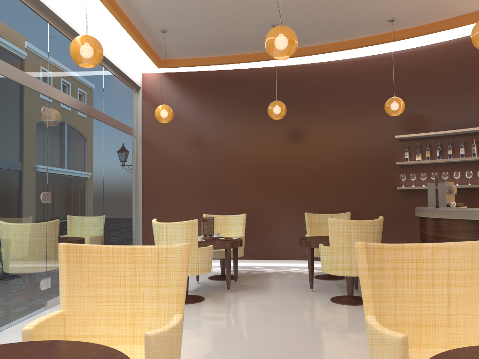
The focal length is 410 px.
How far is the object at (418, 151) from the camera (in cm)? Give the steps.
Opposite edges: (417, 143), (419, 160)
True size ≈ 28.5 cm
Size in the image = √((419 - 417)² + (160 - 143)²) = 17 px
Distance = focal length × true size / size in the image = 410 × 28.5 / 17 = 687.4 cm
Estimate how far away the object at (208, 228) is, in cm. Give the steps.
Opposite edges: (206, 217), (206, 237)
True size ≈ 28.8 cm
Size in the image = 237 - 217 = 20 px
Distance = focal length × true size / size in the image = 410 × 28.8 / 20 = 590.4 cm
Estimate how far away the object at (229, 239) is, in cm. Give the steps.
Opposite edges: (219, 238), (237, 238)
True size ≈ 26.0 cm
Size in the image = 237 - 219 = 18 px
Distance = focal length × true size / size in the image = 410 × 26.0 / 18 = 592.2 cm
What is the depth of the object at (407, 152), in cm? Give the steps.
Opposite edges: (406, 144), (407, 161)
True size ≈ 28.9 cm
Size in the image = √((407 - 406)² + (161 - 144)²) = 17 px
Distance = focal length × true size / size in the image = 410 × 28.9 / 17 = 697.0 cm
